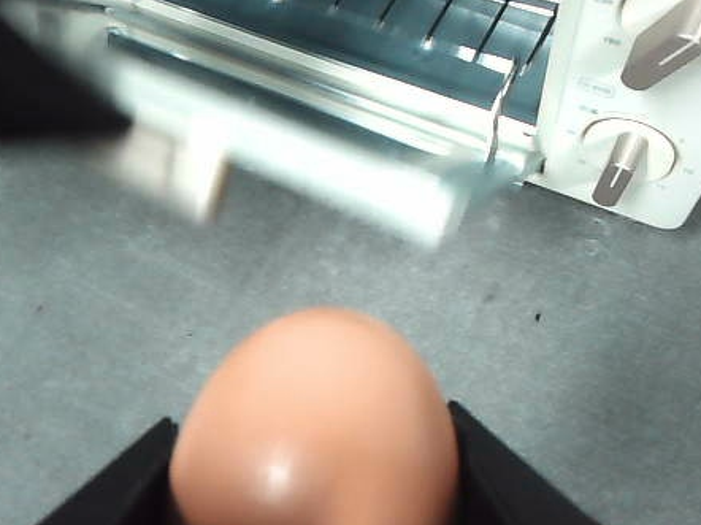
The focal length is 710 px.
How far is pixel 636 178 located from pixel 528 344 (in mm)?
92

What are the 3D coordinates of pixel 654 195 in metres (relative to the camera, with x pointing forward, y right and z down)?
(0.314, 0.129, -0.028)

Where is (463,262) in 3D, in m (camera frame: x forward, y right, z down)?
(0.370, 0.058, 0.000)

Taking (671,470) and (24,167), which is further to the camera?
(24,167)

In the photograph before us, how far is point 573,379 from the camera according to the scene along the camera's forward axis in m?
0.339

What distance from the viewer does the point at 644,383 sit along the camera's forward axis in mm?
335

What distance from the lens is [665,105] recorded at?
0.266m

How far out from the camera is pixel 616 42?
25.1cm

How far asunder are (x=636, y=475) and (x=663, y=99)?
0.161 metres

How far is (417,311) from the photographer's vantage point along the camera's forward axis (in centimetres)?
36.2

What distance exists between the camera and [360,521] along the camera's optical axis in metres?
0.089

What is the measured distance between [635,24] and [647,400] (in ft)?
0.566

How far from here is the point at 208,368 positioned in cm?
36.2

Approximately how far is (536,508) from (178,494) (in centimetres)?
4.6

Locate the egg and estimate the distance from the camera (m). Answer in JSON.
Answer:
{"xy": [308, 478], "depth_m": 0.089}

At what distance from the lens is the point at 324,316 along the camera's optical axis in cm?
10.9

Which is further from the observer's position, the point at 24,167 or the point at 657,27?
the point at 24,167

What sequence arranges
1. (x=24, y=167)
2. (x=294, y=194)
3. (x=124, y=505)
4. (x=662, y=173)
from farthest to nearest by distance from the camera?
(x=24, y=167) → (x=294, y=194) → (x=662, y=173) → (x=124, y=505)
